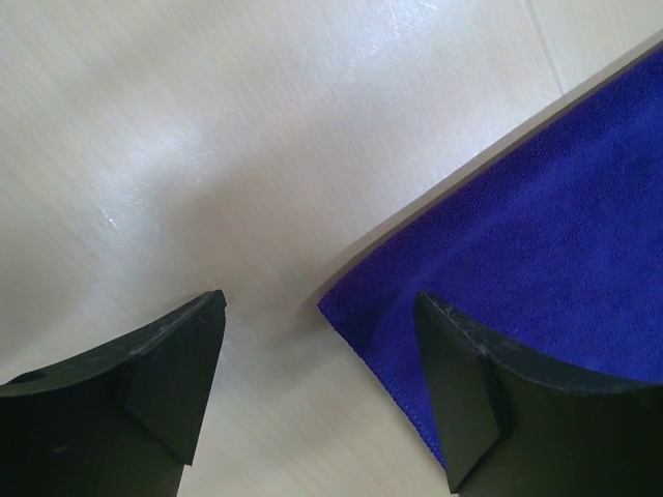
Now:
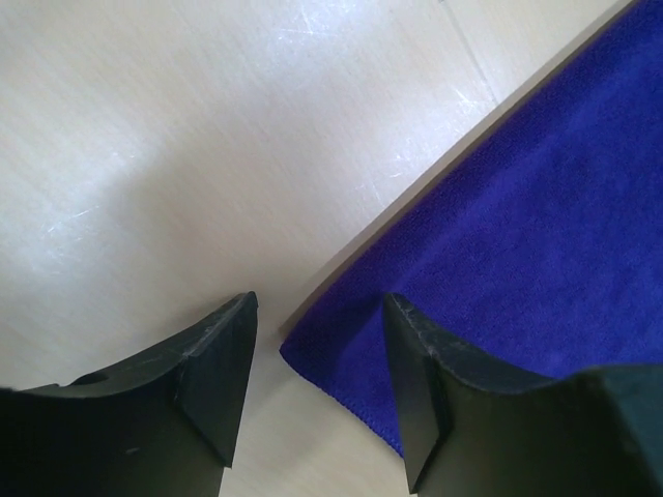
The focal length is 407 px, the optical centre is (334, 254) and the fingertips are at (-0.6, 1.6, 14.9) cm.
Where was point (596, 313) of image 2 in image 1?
[642, 325]
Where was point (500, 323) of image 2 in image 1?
[539, 317]
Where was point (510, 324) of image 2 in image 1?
[548, 320]
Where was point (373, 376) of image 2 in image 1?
[403, 347]
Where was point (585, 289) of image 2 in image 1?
[633, 297]
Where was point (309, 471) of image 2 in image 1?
[336, 442]
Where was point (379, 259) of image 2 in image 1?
[426, 228]
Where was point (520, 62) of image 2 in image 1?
[592, 56]
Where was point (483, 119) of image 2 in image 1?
[546, 107]
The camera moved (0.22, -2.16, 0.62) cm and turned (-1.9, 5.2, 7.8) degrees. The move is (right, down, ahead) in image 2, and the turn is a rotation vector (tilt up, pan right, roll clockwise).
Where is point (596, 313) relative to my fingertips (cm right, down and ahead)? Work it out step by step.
Same point in image 1: (642, 325)
Lens distortion: small
With the camera's turn undone = (642, 325) rotated by (1.9, -5.2, -7.8) degrees = (592, 270)
Disparity in y = 270 - 313 = -43 px
Pixels from centre = 270 - 254 = 16 px
Depth = (focal length * move down - pixels from centre * move ahead) / disparity = (407 * (-2.16) - 16 * 0.62) / (-43) = (-879.12 - 9.92) / (-43) = -889.04 / (-43) = 20.7 cm
Right of the camera: about 13.5 cm
Down from the camera: about 3.0 cm
Offset = (right, down, depth) - fingertips = (13.5, 3.0, 20.7) - (-0.6, 1.6, 14.9) = (14.1, 1.4, 5.8) cm
Between the fingers? no
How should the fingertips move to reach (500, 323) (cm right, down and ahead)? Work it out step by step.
Same point in image 1: (539, 317)
Lens distortion: small
With the camera's turn undone = (539, 317) rotated by (1.9, -5.2, -7.8) degrees = (499, 276)
Disparity in y = 276 - 323 = -47 px
Pixels from centre = 276 - 254 = 22 px
Depth = (focal length * move down - pixels from centre * move ahead) / disparity = (407 * (-2.16) - 22 * 0.62) / (-47) = (-879.12 - 13.64) / (-47) = -892.76 / (-47) = 19.0 cm
Right of the camera = (x - centre x) * depth / focal length = (500 - 334) * 19.0 / 407 = 7.7 cm
Down from the camera = (y - centre y) * depth / focal length = (323 - 254) * 19.0 / 407 = 3.2 cm
Offset = (right, down, depth) - fingertips = (7.7, 3.2, 19.0) - (-0.6, 1.6, 14.9) = (8.3, 1.6, 4.1) cm
Between the fingers? no
